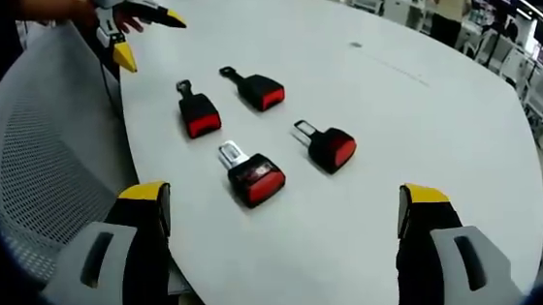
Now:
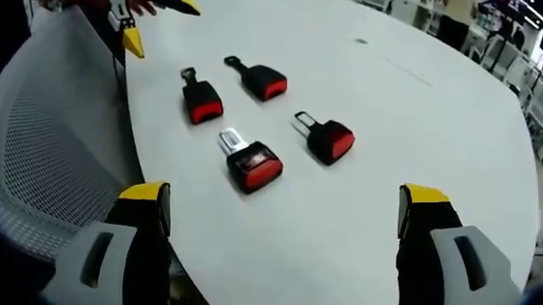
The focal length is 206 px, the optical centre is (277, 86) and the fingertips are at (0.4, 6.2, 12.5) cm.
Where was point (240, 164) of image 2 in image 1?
[242, 177]
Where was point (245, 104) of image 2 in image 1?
[243, 115]
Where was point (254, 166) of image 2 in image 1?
[256, 179]
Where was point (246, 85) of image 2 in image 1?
[243, 96]
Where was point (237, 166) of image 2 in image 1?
[238, 179]
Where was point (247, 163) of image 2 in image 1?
[249, 176]
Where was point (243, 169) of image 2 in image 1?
[246, 183]
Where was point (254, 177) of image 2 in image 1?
[257, 191]
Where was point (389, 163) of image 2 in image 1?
[391, 166]
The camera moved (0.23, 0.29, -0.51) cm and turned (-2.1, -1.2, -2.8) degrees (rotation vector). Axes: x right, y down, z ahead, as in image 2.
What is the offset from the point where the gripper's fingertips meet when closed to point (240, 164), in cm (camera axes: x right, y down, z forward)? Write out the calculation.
Same point in image 1: (242, 177)
Lens distortion: small
Without the rotation = (242, 177) rotated by (2.1, 1.2, 2.8) degrees = (243, 166)
Disparity in x = 243 - 240 = 3 px, too small to triangulate
Depth ~ 20.7 cm
Right of the camera ~ -3.9 cm
Down from the camera ~ 8.3 cm
From the fingertips = (right, down, depth) - fingertips = (-3.9, 8.3, 20.7) - (0.4, 6.2, 12.5) = (-4.3, 2.1, 8.2) cm
If I closed now, would that point be between the fingertips? no
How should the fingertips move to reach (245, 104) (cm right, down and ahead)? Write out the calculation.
Same point in image 1: (243, 115)
Lens distortion: small
Without the rotation = (243, 115) rotated by (2.1, 1.2, 2.8) degrees = (246, 106)
Disparity in y = 106 - 104 = 2 px, too small to triangulate
Depth ~ 32.4 cm
Right of the camera = (x - centre x) * depth / focal length = (245 - 277) * 32.4 / 206 = -5.0 cm
Down from the camera = (y - centre y) * depth / focal length = (104 - 86) * 32.4 / 206 = 2.8 cm
From the fingertips = (right, down, depth) - fingertips = (-5.0, 2.8, 32.4) - (0.4, 6.2, 12.5) = (-5.4, -3.4, 19.9) cm
If I closed now, would that point be between the fingertips? no
